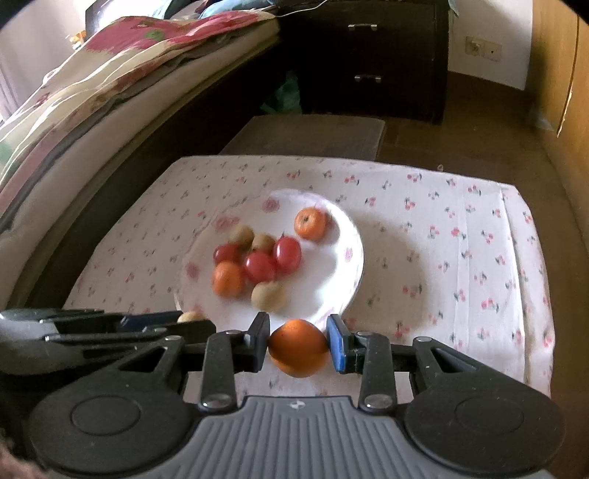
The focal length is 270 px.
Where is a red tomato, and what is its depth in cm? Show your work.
Position in the image: (287, 248)
Opposite edges: (287, 236), (287, 272)
Size in the image = 272 - 236 = 36 px
Physical size ≈ 3.5 cm
Distance from the camera = focal length * physical size / size in the image = 270 * 3.5 / 36 = 26.2 cm
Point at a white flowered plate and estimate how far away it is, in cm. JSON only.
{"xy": [322, 288], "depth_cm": 25.3}
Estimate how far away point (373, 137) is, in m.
0.413
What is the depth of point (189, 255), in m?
0.279
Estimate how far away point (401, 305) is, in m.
0.235
